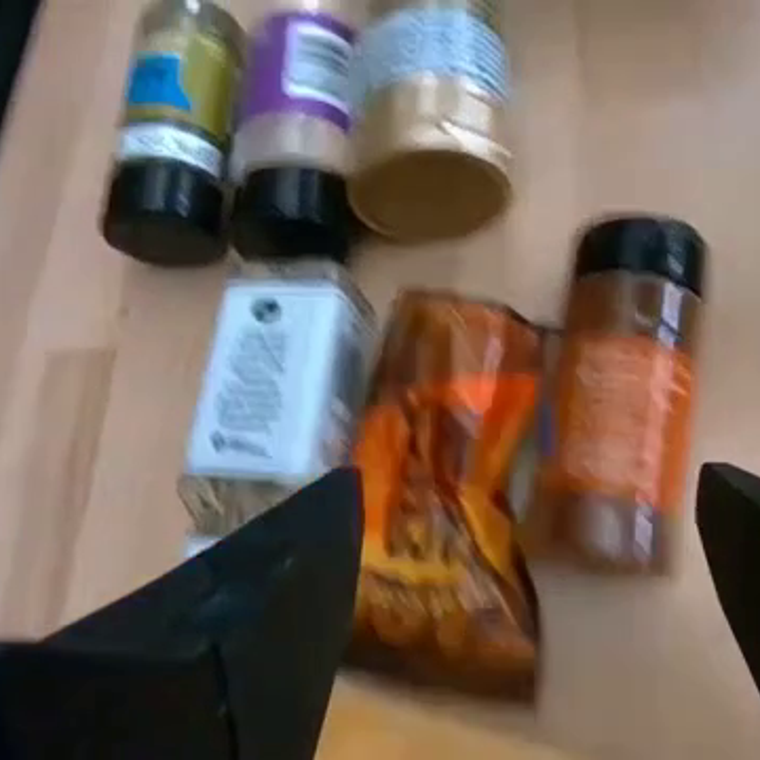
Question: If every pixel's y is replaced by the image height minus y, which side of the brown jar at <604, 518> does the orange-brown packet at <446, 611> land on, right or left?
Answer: left

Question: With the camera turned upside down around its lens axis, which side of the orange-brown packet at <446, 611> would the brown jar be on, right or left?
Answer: left

